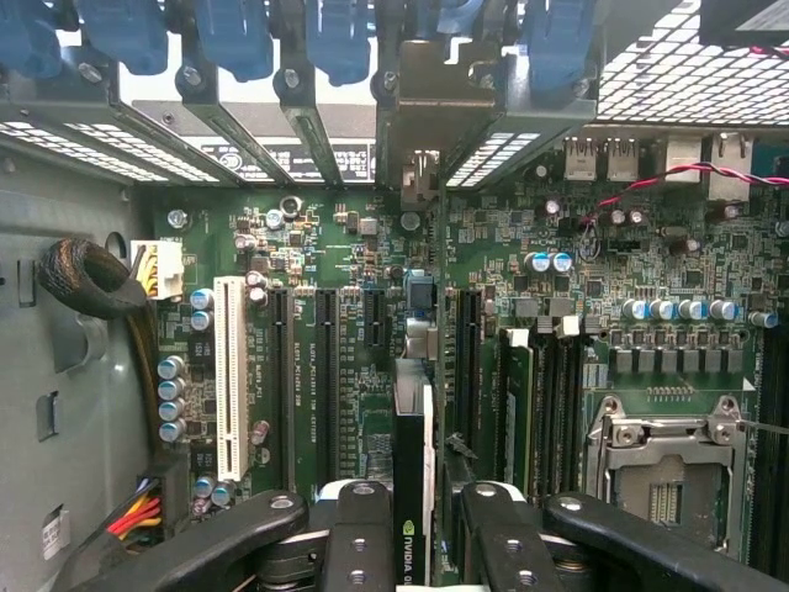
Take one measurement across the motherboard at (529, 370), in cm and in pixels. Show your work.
Physical size ≈ 26.8 cm
Edge pixels: (165, 386), (760, 360)
Size in the image = √((760 - 165)² + (386 - 360)²) = 596 px
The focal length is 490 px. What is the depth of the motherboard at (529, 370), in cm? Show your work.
Depth = focal length × physical size / size in the image = 490 × 26.8 / 596 = 22.0 cm
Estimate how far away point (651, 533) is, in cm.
8.9
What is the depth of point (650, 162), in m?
0.199
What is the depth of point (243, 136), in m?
0.129
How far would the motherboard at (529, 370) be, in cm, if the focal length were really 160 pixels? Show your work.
Depth = focal length × physical size / size in the image = 160 × 26.8 / 596 = 7.2 cm
